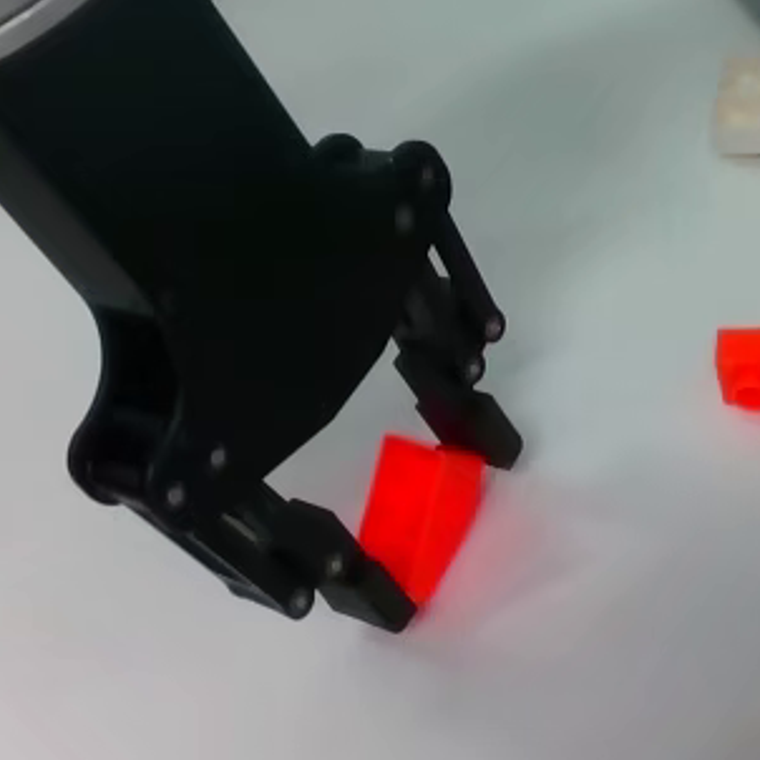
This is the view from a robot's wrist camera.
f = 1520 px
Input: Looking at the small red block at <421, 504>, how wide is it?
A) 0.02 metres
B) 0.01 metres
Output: A) 0.02 metres
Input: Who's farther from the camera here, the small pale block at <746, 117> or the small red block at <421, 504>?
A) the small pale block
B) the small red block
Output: A) the small pale block
